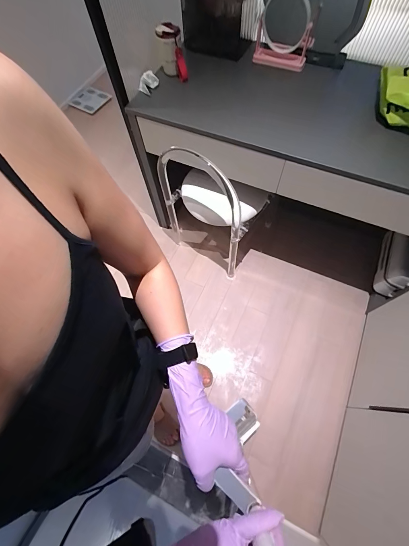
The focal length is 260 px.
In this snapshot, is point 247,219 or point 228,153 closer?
point 228,153

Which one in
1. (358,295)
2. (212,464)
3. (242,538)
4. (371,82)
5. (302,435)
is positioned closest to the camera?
(242,538)

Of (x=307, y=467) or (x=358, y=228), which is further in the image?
(x=358, y=228)

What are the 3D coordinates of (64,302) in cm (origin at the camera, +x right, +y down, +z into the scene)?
(-10.1, 2.1, 18.9)

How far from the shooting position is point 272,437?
117.8 cm

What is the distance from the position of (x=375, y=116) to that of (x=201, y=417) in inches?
42.77

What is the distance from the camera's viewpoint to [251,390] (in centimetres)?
125.2

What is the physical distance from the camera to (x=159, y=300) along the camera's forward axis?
363mm

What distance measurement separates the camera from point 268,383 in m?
1.28

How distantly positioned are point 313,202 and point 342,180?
0.412ft

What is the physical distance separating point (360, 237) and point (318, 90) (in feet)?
2.58

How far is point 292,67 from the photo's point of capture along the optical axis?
3.472 ft

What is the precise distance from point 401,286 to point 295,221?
637 millimetres

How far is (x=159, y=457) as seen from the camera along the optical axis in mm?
1176

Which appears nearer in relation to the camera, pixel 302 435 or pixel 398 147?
pixel 398 147

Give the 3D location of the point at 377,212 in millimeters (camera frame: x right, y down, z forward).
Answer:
(571, -198, 866)

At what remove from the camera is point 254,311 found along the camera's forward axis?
1.42 meters

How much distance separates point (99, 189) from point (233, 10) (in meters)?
1.19

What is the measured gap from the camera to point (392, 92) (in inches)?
31.56

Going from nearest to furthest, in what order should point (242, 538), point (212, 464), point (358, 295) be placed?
point (242, 538) → point (212, 464) → point (358, 295)

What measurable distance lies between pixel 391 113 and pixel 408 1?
48.14 inches

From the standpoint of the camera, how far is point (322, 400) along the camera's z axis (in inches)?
48.37

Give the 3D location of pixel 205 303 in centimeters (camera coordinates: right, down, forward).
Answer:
(0.8, 16.7, 144.8)
